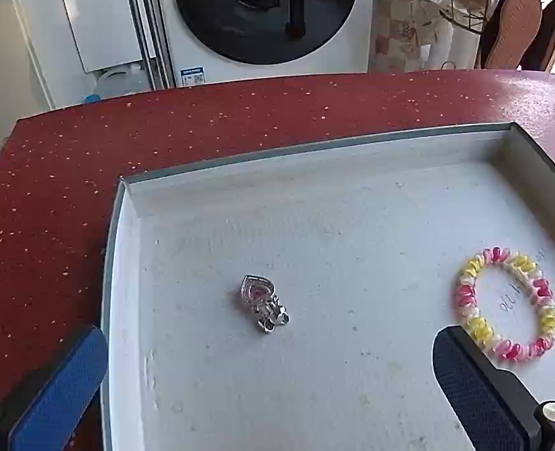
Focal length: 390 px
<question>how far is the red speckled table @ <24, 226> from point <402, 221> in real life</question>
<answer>27.4cm</answer>
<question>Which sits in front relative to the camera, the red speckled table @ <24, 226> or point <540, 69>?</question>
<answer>The red speckled table @ <24, 226></answer>
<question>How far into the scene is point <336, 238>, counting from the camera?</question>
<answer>23.1cm</answer>
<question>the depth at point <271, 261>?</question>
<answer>22.4cm</answer>
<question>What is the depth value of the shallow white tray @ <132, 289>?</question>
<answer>20.8cm</answer>
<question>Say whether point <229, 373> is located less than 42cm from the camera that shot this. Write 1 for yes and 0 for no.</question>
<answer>1</answer>
